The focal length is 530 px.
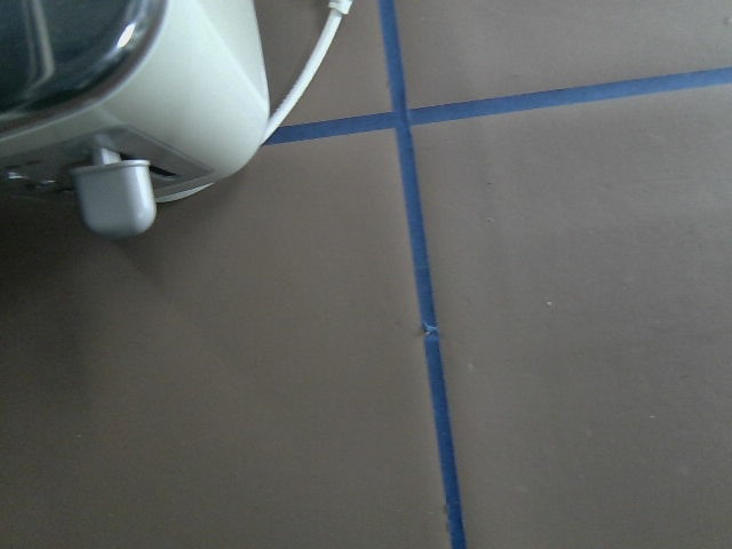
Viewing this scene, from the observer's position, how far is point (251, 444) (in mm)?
343

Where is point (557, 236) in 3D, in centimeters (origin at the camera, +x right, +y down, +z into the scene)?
(11.9, -2.6, 33.1)

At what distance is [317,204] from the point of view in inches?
13.09

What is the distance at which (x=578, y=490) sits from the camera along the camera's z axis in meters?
0.341

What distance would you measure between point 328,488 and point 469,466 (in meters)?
0.092

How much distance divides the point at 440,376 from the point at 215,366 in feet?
0.472

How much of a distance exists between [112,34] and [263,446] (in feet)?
0.864

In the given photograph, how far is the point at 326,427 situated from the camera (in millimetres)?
342

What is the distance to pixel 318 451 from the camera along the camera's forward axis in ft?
1.125

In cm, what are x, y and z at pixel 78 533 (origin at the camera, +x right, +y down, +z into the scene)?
(-19.0, 16.9, 34.8)

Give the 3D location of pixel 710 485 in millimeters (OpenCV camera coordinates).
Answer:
(221, 134, 340)

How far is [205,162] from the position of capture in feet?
0.848

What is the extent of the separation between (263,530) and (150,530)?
75 millimetres

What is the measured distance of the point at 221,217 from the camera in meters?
0.334

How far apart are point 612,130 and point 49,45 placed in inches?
11.82

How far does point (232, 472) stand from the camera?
1.131 feet

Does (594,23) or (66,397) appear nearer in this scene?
(594,23)

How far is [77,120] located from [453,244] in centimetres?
22.4

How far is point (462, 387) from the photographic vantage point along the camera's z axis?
1.111ft
